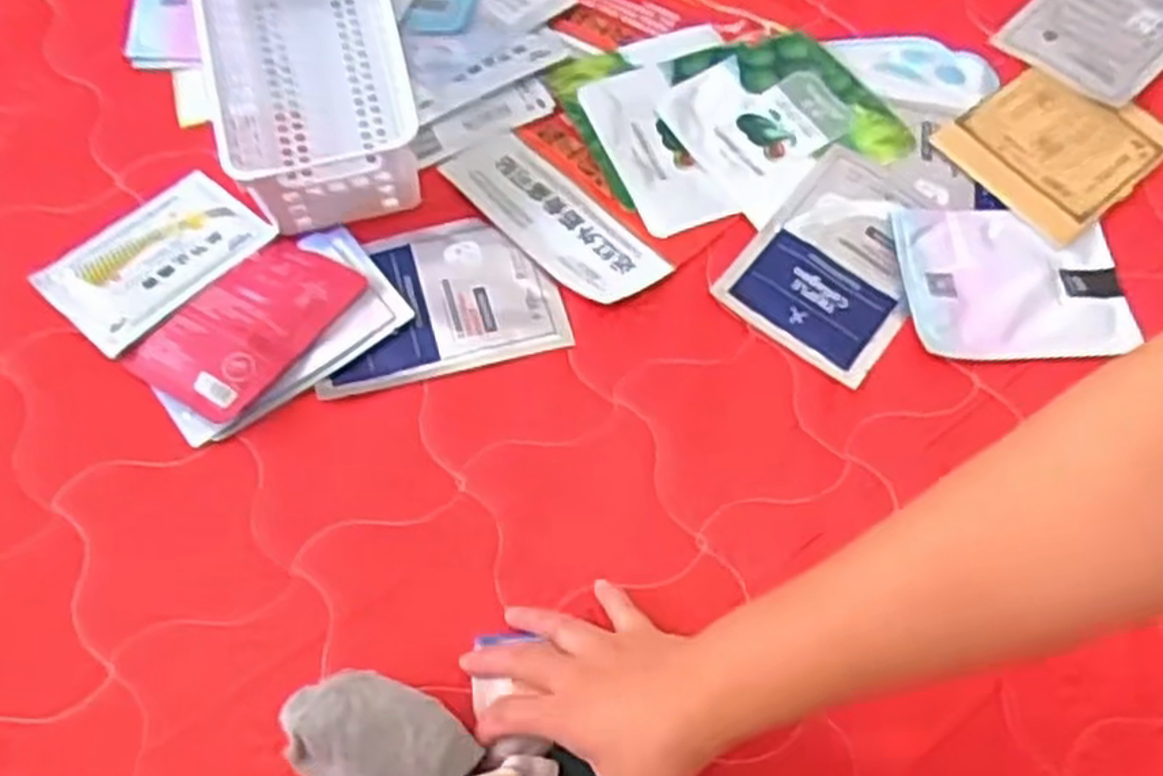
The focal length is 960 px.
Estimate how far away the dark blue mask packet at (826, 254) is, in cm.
67.9
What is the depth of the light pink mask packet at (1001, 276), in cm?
67.2
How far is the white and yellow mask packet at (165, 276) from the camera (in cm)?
65.7
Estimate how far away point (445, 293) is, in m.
0.648
